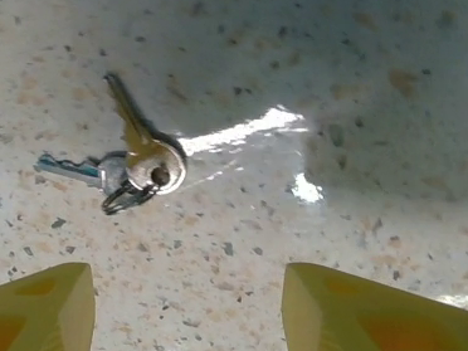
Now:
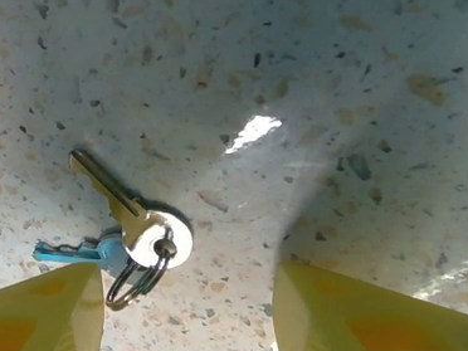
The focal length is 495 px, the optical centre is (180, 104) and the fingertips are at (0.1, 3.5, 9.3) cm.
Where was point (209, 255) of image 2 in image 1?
[193, 191]
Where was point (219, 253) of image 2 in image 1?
[202, 190]
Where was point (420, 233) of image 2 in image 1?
[367, 199]
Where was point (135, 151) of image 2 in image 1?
[160, 87]
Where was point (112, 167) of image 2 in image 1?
[136, 97]
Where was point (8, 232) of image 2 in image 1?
[18, 139]
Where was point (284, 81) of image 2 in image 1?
[298, 53]
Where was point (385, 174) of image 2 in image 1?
[353, 144]
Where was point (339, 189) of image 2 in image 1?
[315, 151]
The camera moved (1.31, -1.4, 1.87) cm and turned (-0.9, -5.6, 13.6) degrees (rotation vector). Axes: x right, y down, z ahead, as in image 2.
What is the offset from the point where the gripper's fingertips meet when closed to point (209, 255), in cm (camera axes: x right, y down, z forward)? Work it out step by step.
Same point in image 1: (193, 191)
Lens distortion: small
Without the rotation = (193, 191) rotated by (0.9, 5.6, -13.6) degrees = (261, 173)
Parallax in y = 173 - 255 = -82 px
Pixels from centre = 173 - 104 = 69 px
Depth = (focal length * move down - pixels from centre * move ahead) / parallax = (495 * (-1.4) - 69 * 1.87) / (-82) = (-693 - 129.03) / (-82) = -822.03 / (-82) = 10.0 cm
Right of the camera = (x - centre x) * depth / focal length = (209 - 180) * 10.0 / 495 = 0.6 cm
Down from the camera = (y - centre y) * depth / focal length = (255 - 104) * 10.0 / 495 = 3.1 cm
From the fingertips = (right, down, depth) - fingertips = (0.6, 3.1, 10.0) - (0.1, 3.5, 9.3) = (0.5, -0.4, 0.7) cm
Between the fingers? maybe
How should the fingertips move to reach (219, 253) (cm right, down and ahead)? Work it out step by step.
Same point in image 1: (202, 190)
Lens distortion: small
Without the rotation = (202, 190) rotated by (0.9, 5.6, -13.6) degrees = (269, 170)
Parallax in y = 170 - 253 = -83 px
Pixels from centre = 170 - 104 = 66 px
Depth = (focal length * move down - pixels from centre * move ahead) / parallax = (495 * (-1.4) - 66 * 1.87) / (-83) = (-693 - 123.42) / (-83) = -816.42 / (-83) = 9.8 cm
Right of the camera = (x - centre x) * depth / focal length = (219 - 180) * 9.8 / 495 = 0.8 cm
Down from the camera = (y - centre y) * depth / focal length = (253 - 104) * 9.8 / 495 = 2.9 cm
From the fingertips = (right, down, depth) - fingertips = (0.8, 2.9, 9.8) - (0.1, 3.5, 9.3) = (0.7, -0.6, 0.5) cm
Between the fingers? maybe
